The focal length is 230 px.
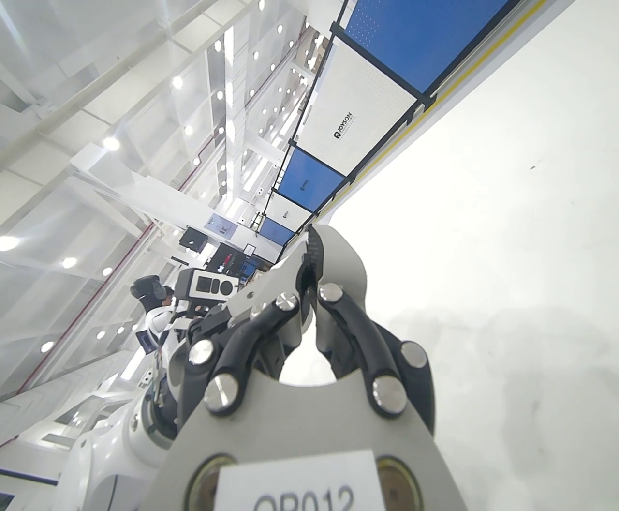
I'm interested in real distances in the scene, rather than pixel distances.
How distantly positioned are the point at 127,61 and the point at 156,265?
422.7 centimetres

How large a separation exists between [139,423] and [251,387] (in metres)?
0.198

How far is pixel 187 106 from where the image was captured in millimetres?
4522

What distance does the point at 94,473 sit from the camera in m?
0.174

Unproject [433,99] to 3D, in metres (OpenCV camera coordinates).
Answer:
(1.042, -1.250, 1.900)

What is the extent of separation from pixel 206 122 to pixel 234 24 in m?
1.971

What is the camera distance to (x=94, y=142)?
3.508 meters

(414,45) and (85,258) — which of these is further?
(85,258)

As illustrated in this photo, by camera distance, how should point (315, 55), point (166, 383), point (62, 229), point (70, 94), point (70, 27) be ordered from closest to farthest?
1. point (166, 383)
2. point (70, 27)
3. point (70, 94)
4. point (62, 229)
5. point (315, 55)

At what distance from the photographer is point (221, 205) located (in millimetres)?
6211

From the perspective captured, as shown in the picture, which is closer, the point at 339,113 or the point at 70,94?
the point at 339,113

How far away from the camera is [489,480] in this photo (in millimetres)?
117

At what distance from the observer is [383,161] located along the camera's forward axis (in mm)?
2356

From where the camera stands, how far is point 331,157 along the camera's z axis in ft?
9.267

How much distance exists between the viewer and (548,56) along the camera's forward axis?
226 millimetres

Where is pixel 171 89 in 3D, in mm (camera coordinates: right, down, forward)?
(-2778, -3014, 4212)

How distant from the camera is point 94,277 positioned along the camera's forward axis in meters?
4.576

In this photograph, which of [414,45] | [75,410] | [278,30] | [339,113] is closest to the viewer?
[414,45]

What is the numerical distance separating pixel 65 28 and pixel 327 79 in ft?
12.902

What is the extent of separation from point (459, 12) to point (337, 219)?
6.308ft

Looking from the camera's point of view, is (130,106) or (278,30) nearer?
(130,106)

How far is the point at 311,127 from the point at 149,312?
2434 millimetres

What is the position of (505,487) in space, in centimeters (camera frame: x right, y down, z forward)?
(9.9, 12.6, 11.0)
